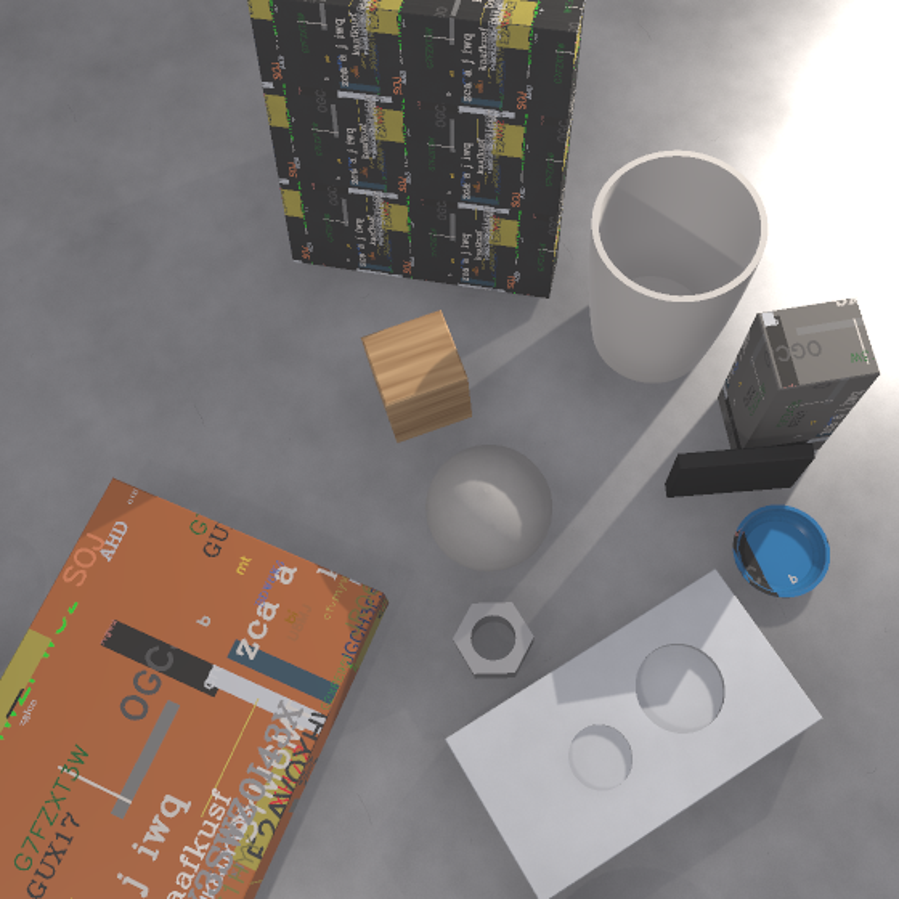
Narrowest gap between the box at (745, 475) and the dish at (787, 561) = 12 millimeters
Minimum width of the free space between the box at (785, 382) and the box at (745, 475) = 9 millimeters
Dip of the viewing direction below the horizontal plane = 70°
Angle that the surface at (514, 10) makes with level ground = 16°
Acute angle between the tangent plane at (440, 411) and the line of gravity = 0°
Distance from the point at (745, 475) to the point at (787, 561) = 57 millimeters
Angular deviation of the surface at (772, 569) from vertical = 90°
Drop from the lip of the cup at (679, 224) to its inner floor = 115 millimeters
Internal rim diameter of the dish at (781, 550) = 49 millimeters
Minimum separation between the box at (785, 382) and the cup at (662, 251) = 15 millimeters
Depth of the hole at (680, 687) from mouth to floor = 6 millimeters
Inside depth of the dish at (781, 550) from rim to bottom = 8 millimeters
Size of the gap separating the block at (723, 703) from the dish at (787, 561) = 15 millimeters
